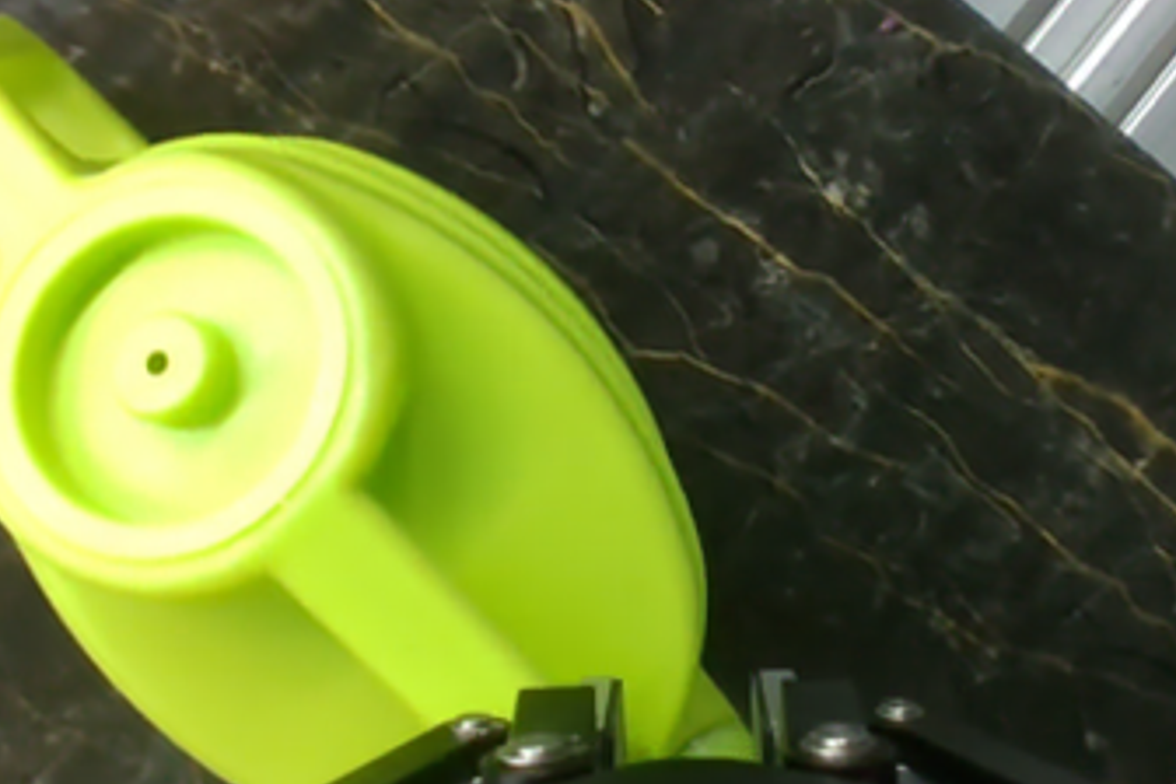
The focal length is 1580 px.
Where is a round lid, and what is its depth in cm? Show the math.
Pixel: (173, 393)
Edges: (3, 521), (331, 231)
Apparent size = √((331 − 3)² + (521 − 231)²) = 438 px
Actual size ≈ 7.8 cm
Distance = focal length × actual size / apparent size = 1580 × 7.8 / 438 = 28.1 cm
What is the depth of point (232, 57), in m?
0.449
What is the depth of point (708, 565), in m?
0.471
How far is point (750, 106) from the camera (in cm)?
46.9
